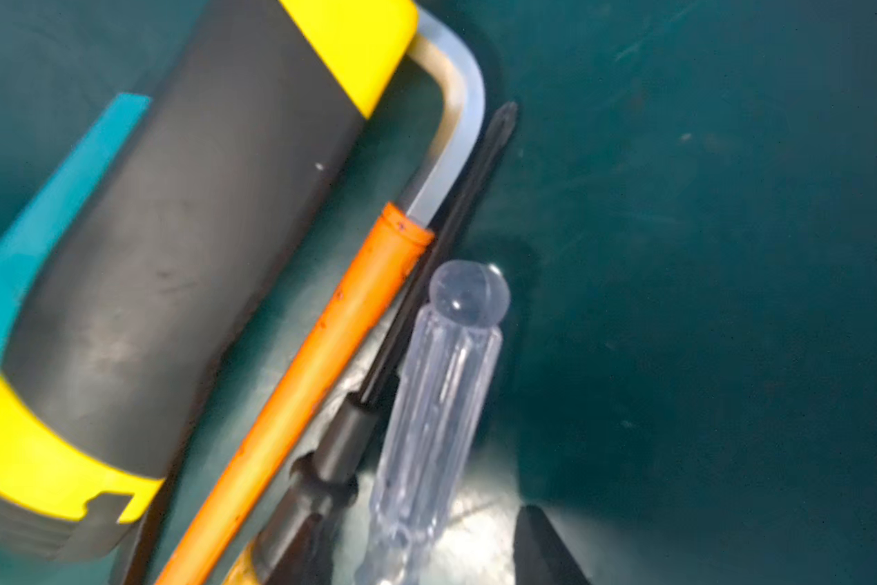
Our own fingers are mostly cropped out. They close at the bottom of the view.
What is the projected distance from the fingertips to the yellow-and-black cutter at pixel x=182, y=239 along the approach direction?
0.015 m
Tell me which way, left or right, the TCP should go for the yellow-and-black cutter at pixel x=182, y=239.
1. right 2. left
2
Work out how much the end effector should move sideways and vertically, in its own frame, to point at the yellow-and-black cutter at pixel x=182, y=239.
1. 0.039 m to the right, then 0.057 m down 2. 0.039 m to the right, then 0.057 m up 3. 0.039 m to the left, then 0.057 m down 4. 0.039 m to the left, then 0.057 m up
4
